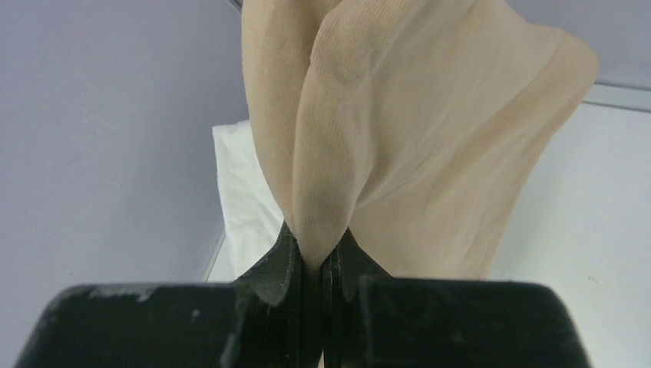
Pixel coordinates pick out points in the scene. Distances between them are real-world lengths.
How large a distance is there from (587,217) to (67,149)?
0.55 meters

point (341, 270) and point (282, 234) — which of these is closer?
point (341, 270)

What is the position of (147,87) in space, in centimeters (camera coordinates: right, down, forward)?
(-21.8, -11.9, 40.4)

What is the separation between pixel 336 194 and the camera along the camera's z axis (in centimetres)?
11.0

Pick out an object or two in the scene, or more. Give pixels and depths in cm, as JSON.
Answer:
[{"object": "tan t-shirt", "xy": [400, 138], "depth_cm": 14.5}]

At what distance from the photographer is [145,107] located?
409 mm

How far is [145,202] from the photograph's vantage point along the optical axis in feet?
1.48

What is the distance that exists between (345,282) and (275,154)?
0.05m

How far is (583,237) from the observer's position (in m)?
0.33

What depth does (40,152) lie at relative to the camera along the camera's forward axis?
333 mm

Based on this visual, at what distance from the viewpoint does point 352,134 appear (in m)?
0.11

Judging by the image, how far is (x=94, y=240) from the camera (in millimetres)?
409

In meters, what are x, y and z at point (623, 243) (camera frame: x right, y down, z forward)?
(0.285, 0.056, 0.313)

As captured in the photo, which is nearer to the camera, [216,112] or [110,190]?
[110,190]

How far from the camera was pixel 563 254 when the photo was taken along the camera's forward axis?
33.1 cm

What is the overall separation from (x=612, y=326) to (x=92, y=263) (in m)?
0.57

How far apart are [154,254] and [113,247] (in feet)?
0.22

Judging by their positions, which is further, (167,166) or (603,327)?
(167,166)
